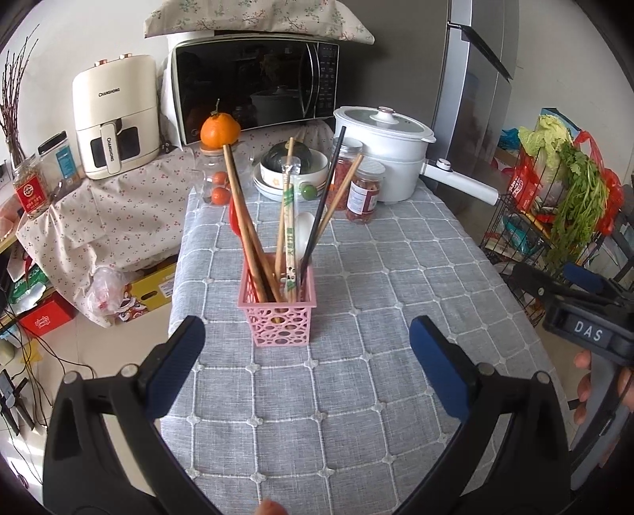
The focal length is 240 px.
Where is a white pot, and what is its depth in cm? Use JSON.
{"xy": [397, 140], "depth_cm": 41.3}
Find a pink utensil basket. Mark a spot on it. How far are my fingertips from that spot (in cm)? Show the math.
Where the fingertips would meet: at (306, 313), depth ~ 13.1 cm
Pink utensil basket: at (278, 324), depth ~ 25.3 cm
Ahead = object depth - fingertip depth = 25.3 - 13.1 = 12.2 cm
Right of the fingertips ~ -3.0 cm
Down from the fingertips ~ 4.6 cm
Total distance = sqrt(ahead**2 + right**2 + down**2) = sqrt(12.2**2 + (-3.0)**2 + 4.6**2) = 13.4 cm
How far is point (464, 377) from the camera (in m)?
0.06
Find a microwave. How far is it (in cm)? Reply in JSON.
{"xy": [265, 79], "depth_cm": 48.2}
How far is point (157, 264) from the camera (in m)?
0.60
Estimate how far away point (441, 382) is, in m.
0.07
